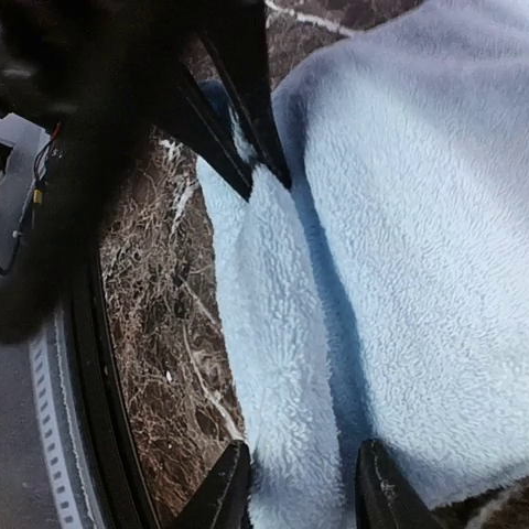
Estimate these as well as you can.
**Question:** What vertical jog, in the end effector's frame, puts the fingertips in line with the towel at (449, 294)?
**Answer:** Up by 3.7 cm.

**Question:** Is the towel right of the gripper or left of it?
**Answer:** Right.

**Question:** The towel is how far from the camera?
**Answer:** About 9.9 cm.

